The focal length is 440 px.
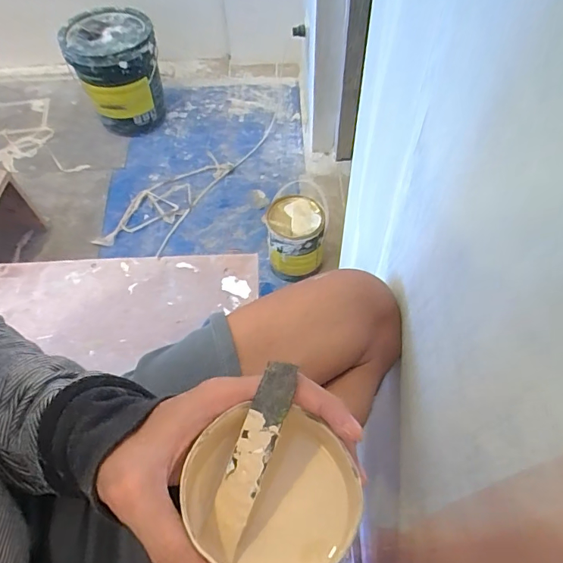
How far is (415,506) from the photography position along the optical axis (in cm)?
42.9

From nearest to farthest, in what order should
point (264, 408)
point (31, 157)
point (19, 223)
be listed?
1. point (264, 408)
2. point (19, 223)
3. point (31, 157)

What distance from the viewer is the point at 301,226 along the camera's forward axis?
3.869 feet

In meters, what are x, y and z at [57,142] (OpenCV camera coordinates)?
(-0.805, -0.499, 1.604)

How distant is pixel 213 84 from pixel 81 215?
75.9cm

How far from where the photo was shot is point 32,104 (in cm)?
166.2

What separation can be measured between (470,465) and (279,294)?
0.764 ft

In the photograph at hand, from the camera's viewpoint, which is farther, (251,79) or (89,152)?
(251,79)

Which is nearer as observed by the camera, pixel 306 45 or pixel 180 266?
pixel 180 266

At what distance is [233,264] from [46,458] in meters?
0.394

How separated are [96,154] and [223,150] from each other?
0.442 m

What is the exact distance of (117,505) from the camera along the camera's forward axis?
0.623ft

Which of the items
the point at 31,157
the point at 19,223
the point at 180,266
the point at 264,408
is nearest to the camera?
the point at 264,408

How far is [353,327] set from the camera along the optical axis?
16.54 inches

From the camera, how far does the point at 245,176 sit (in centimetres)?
153.5

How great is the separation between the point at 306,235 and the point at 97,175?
0.806 m

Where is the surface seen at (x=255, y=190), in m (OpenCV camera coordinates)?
(-0.086, -0.302, 1.476)

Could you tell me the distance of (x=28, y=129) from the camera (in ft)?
5.212

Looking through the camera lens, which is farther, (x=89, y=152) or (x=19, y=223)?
(x=89, y=152)

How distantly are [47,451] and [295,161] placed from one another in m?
1.434

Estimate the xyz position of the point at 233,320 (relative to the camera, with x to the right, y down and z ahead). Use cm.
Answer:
(-4.9, 3.9, 43.9)

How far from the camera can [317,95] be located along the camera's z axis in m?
1.498

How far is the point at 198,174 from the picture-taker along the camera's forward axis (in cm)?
151.5
